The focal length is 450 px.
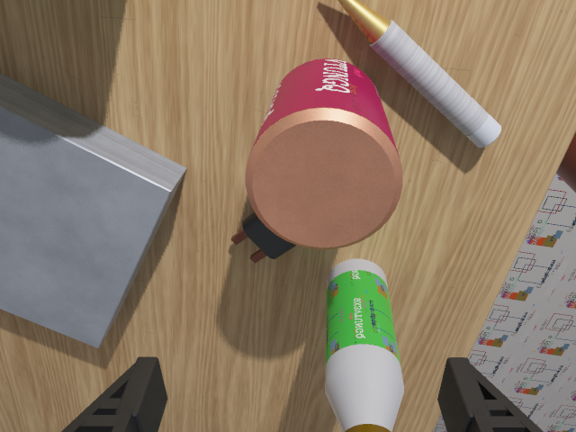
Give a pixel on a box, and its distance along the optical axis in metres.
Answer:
(30, 197), 0.310 metres

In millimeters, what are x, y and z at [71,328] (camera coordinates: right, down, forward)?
(-178, 92, 373)

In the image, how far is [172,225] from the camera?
14.08 inches

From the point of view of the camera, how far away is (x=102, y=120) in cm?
31.7

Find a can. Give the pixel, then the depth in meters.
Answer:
(324,158), 0.199 meters

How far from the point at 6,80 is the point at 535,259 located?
141.4 cm

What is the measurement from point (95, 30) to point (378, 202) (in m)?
0.213

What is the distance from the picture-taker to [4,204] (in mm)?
315

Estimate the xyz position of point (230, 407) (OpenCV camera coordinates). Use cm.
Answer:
(-6.0, 20.1, 47.0)

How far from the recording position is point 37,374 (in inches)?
18.42

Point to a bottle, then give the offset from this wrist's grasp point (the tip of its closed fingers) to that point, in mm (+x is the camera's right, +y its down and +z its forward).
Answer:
(361,348), offset (42, 37, 151)

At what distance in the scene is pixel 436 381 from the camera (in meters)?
0.425

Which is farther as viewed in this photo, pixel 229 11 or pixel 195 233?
pixel 195 233

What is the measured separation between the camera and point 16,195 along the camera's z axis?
310 mm

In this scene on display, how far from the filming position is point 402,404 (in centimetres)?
44.6

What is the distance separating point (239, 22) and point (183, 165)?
108 millimetres

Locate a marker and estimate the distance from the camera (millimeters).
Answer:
(424, 74), 264 millimeters

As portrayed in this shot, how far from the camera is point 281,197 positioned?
0.691ft

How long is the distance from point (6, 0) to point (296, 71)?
7.33 inches

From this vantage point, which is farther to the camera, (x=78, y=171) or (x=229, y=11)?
(x=78, y=171)
